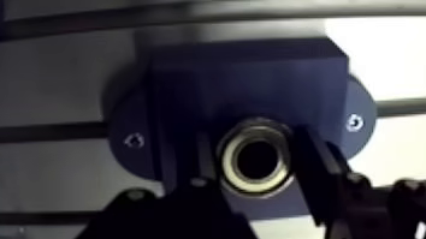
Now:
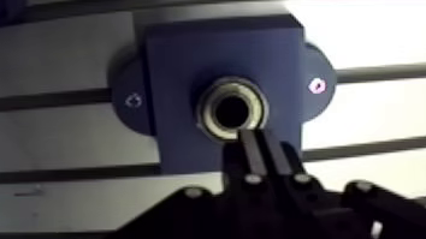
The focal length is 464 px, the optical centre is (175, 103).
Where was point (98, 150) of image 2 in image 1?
[89, 192]
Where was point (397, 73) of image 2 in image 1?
out of view
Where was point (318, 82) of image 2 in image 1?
[355, 118]
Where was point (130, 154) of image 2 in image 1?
hidden
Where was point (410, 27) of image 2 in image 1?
out of view
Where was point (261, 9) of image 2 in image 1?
[290, 29]
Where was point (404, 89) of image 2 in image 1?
out of view
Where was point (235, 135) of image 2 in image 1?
[257, 183]
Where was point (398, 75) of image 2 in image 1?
out of view
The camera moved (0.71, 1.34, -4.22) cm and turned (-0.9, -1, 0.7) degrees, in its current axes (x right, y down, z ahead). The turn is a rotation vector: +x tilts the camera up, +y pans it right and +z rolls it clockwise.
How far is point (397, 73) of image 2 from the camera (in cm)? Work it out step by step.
Match in image 1: out of view, so can't triangulate
Depth ≈ 25.0 cm
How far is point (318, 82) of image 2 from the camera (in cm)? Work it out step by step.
Match in image 1: (355, 118)
Lens distortion: too large to triangulate
Depth ≈ 23.5 cm
